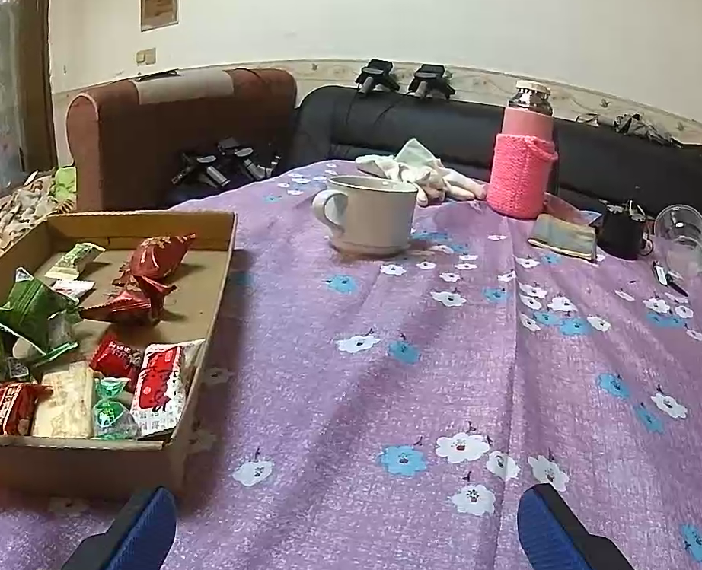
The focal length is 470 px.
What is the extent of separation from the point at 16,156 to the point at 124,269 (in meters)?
3.170

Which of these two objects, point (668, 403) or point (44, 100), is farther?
point (44, 100)

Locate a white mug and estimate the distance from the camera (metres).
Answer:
(373, 212), 0.410 metres

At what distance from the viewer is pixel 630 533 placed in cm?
17.1

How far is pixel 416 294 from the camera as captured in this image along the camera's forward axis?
0.370 metres

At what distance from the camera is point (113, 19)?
89.34 inches

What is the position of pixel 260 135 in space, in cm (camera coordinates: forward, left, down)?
(179.4, 35.6, -60.7)

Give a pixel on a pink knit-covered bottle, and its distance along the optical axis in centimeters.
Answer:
(521, 167), 57.0 centimeters

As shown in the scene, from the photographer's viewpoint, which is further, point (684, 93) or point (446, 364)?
point (684, 93)

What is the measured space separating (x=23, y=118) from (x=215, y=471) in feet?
11.324

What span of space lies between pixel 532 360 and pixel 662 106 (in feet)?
5.264

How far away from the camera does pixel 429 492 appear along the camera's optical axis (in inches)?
7.77

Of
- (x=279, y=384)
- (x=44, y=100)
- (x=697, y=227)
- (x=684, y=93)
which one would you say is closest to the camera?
(x=279, y=384)

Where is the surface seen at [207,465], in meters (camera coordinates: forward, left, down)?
(0.206, 0.070, 0.086)

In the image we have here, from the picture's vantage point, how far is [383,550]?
16.8cm

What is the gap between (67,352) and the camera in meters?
0.252

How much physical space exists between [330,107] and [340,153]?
0.647ft

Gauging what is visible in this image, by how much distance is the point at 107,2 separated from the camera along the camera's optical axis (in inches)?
87.93

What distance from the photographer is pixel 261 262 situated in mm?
411
